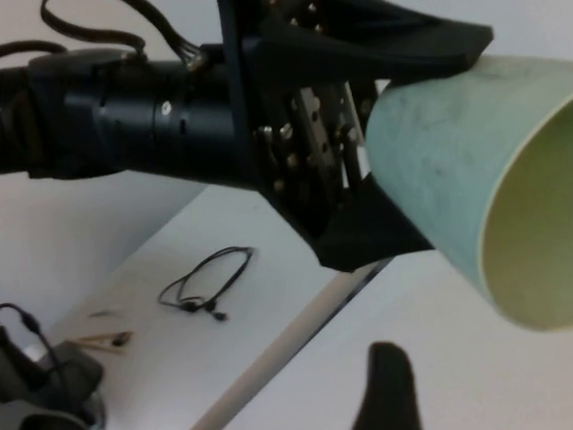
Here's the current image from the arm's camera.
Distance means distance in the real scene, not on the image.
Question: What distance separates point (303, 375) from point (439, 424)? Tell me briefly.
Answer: Close to 0.178 metres.

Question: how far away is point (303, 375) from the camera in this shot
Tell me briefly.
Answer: The depth is 0.639 metres.

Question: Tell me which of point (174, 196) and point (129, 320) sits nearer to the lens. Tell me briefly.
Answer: That would be point (129, 320).

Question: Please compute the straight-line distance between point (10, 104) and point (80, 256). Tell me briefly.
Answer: Just about 0.792 metres.

